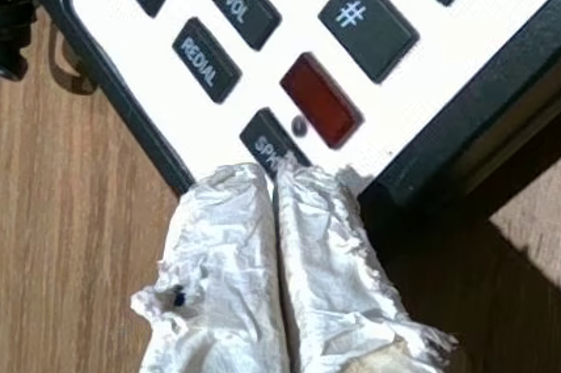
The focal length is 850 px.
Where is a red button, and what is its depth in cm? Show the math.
Location: (317, 98)
Endpoints: (292, 67), (349, 136)
Size in the image = √((349 - 292)² + (136 - 67)²) = 89 px
Actual size ≈ 1.5 cm
Distance from the camera = focal length · actual size / size in the image = 850 · 1.5 / 89 = 14.3 cm
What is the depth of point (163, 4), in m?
0.152
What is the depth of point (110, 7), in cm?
16.1
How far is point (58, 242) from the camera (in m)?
0.218
